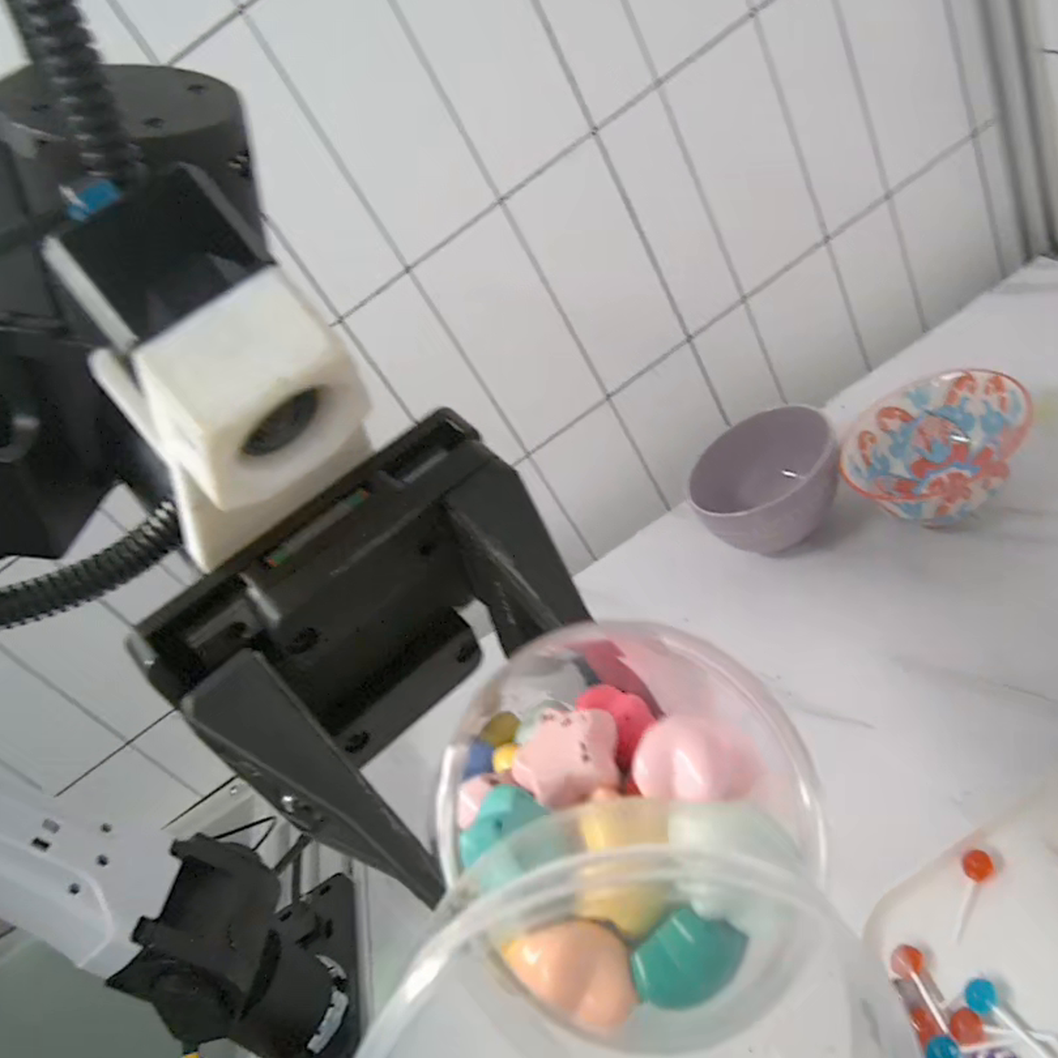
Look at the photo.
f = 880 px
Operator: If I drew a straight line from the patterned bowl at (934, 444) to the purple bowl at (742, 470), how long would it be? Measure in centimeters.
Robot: About 14.2 cm
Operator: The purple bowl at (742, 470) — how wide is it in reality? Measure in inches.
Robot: About 4.4 in
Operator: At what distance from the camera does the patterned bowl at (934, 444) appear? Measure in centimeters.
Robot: About 62.3 cm
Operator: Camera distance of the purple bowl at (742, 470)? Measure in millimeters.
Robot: About 679 mm
